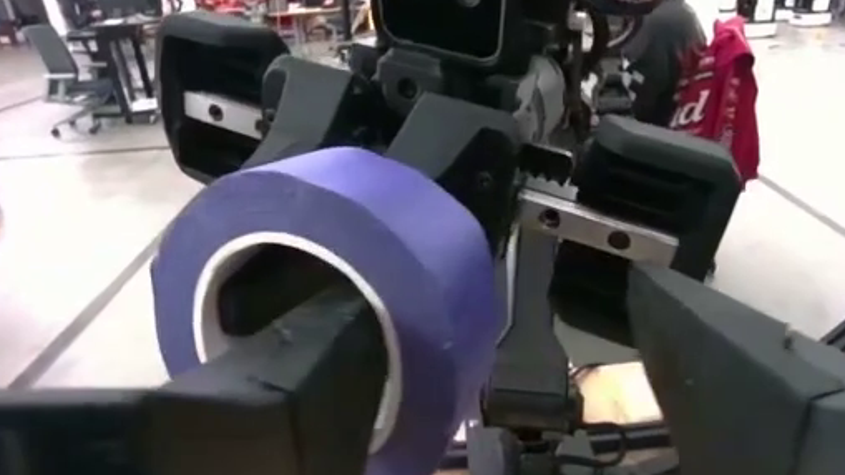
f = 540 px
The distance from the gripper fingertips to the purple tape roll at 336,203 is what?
45 mm
